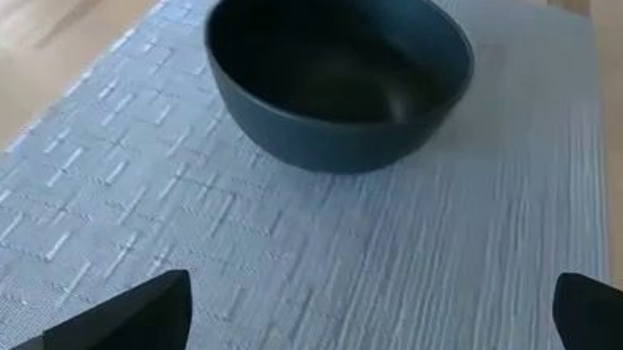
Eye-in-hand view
### Is the bowl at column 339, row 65 within 2 cm of the gripper's line of approach? True or false?
False

### how much further forward from fingertips to the bowl
In cm, please. Digits only.
27.3

